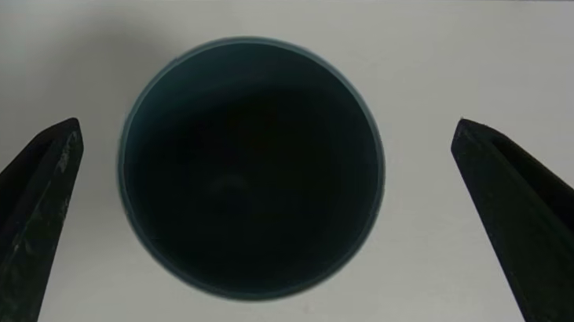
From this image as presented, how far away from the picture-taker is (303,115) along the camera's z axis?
197 mm

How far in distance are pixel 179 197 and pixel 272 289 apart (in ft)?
0.38

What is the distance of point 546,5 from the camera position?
0.931ft

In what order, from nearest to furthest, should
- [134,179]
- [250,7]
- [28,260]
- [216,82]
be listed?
[28,260] < [134,179] < [216,82] < [250,7]

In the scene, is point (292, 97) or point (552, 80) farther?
point (552, 80)

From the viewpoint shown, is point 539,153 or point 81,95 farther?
point 539,153

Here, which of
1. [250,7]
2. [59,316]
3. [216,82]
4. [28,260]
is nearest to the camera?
[28,260]

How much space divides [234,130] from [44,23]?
110 mm

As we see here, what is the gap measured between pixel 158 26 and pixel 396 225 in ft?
0.50

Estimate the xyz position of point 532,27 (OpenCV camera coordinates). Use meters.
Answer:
(0.127, -0.070, 0.280)

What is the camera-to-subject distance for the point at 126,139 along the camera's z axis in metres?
0.13

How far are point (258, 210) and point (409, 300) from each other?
8.3cm

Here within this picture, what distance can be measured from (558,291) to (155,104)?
11.1 cm

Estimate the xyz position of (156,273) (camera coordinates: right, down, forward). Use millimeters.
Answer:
(-61, 53, 232)

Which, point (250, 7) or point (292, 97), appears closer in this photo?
point (292, 97)

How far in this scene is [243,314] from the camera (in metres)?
0.24

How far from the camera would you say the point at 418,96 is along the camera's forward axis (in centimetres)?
26.4

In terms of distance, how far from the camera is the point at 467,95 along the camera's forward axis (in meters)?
0.27

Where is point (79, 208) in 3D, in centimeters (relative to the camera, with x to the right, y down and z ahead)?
(-9.8, 2.2, 23.0)

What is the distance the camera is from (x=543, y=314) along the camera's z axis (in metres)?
0.10

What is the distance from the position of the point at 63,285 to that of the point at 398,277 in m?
0.16

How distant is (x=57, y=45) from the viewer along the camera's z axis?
0.779 feet

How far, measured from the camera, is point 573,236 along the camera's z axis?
9.0 centimetres
